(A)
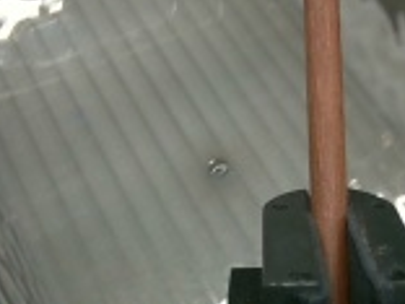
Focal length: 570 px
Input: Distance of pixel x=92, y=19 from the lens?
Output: It's roughly 0.256 m from the lens.
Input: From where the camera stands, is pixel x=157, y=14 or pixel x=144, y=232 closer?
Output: The nearer one is pixel x=144, y=232.
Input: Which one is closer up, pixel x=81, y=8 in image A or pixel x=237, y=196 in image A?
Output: It's pixel x=237, y=196 in image A.
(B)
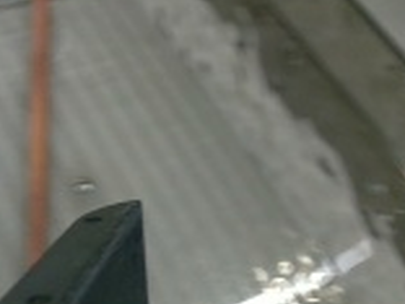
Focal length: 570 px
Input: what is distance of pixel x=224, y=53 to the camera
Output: Estimated at 0.254 m.
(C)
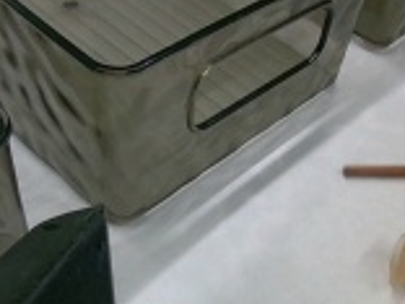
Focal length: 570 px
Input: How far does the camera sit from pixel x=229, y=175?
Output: 0.248 m from the camera.
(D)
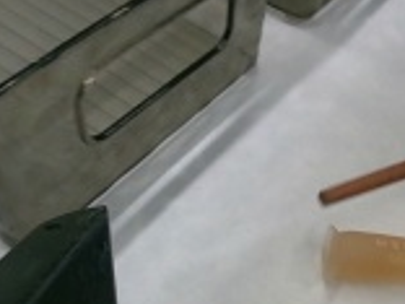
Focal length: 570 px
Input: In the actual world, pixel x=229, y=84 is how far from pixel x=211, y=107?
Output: That's roughly 0.016 m.
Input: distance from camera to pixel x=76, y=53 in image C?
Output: About 0.174 m.
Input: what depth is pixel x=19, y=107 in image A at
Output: Its depth is about 0.232 m.
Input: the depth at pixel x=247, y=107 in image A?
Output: 0.231 m, roughly.
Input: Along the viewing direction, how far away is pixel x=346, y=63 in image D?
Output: I'd estimate 0.294 m.
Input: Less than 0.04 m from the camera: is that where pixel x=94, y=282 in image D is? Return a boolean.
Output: false
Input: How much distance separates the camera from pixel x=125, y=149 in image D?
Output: Depth: 0.227 m.
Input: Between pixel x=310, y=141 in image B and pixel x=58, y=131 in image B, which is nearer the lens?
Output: Should be pixel x=310, y=141 in image B.
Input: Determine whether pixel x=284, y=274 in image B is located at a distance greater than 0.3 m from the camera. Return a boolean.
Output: false
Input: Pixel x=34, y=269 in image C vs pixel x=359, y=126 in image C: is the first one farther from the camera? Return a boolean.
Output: false
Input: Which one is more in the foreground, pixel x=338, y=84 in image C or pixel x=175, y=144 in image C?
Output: Pixel x=175, y=144 in image C is closer to the camera.
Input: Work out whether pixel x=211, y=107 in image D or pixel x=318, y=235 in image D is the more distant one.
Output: pixel x=211, y=107 in image D
